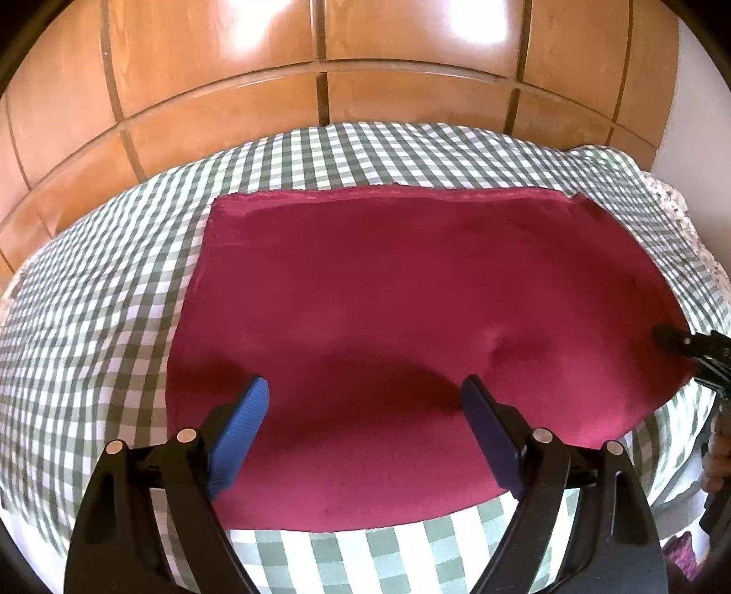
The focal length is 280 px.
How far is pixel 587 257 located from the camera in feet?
0.638

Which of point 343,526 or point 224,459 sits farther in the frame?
point 343,526

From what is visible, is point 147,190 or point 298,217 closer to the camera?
point 298,217

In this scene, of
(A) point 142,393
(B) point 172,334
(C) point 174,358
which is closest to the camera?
(C) point 174,358

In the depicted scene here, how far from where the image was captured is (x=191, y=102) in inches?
13.03

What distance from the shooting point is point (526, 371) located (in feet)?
0.434

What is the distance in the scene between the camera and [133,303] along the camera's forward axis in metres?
0.208

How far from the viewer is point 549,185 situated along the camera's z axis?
34.3 centimetres

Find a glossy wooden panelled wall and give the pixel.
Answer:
[205, 68]

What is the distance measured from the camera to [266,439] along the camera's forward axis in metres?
0.112

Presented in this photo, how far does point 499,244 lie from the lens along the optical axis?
0.655 feet

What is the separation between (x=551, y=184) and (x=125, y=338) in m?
0.574

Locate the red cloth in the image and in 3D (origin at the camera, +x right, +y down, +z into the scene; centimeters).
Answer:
(411,329), at (2.5, 1.3, 15.1)

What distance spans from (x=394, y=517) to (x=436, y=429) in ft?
0.147

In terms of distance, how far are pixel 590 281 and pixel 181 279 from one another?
1.188ft

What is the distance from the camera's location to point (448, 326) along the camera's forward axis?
6.01 inches

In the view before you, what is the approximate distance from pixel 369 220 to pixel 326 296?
83mm

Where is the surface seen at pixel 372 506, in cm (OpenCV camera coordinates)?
(0.3, 8.5, 9.7)

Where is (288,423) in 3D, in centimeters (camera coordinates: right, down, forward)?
(-3.4, 5.4, 11.7)
